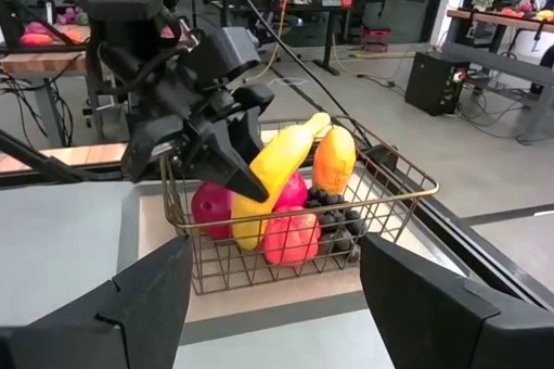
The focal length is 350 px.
end effector tip to the red fruit seen at (292, 233) distance = 28.4 centimetres
